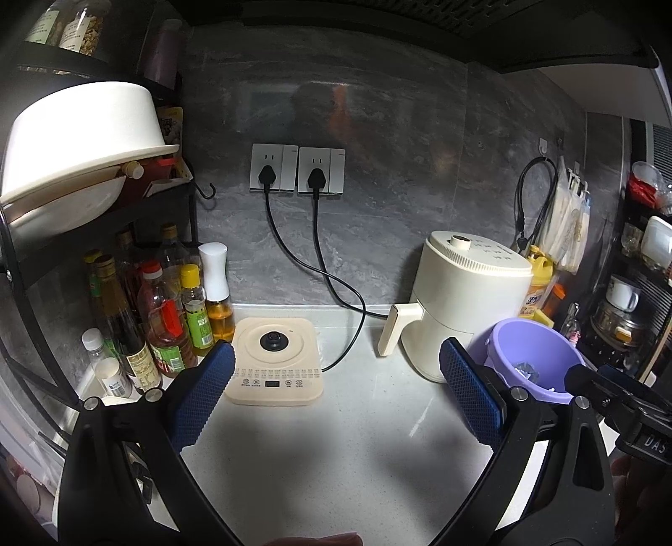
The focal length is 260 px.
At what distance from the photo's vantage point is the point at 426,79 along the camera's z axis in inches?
16.03

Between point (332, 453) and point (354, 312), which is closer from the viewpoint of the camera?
point (332, 453)

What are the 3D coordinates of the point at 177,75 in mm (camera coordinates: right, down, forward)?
(-294, -361, 307)

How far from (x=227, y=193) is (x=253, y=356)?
12.37 inches

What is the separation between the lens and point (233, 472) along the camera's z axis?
25.5cm

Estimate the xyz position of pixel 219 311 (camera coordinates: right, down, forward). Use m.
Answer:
(-0.229, 0.082, 0.472)

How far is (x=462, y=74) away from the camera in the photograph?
0.405 meters

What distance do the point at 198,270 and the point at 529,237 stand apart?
847 mm

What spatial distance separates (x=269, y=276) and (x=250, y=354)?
0.568 ft

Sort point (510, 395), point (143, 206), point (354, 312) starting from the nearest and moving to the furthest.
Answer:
1. point (510, 395)
2. point (143, 206)
3. point (354, 312)

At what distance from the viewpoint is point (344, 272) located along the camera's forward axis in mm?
565

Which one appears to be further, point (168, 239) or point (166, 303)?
point (168, 239)

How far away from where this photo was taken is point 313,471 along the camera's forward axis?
27.8cm

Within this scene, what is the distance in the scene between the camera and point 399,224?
537 millimetres

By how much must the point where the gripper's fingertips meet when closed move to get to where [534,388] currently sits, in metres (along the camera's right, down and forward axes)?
(0.249, 0.114, 0.096)

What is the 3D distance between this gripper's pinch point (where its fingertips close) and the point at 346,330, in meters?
0.477

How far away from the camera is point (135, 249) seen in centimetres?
37.2

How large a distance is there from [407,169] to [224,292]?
440 mm

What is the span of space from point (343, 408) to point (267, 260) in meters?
0.325

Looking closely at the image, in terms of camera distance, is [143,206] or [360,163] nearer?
[143,206]

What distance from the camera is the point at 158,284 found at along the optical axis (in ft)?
1.123

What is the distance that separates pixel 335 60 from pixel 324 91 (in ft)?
0.244

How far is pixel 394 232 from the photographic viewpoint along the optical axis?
21.36 inches

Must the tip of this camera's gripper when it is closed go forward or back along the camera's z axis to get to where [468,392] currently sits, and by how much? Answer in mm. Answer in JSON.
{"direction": "back", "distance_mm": 51}

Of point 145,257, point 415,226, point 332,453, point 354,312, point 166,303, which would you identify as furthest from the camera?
point 354,312

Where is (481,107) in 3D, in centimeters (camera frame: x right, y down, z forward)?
(34.0, -37.7, 44.2)

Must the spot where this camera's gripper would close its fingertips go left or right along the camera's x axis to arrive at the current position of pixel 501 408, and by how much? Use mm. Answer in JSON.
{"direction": "right", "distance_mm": 53}
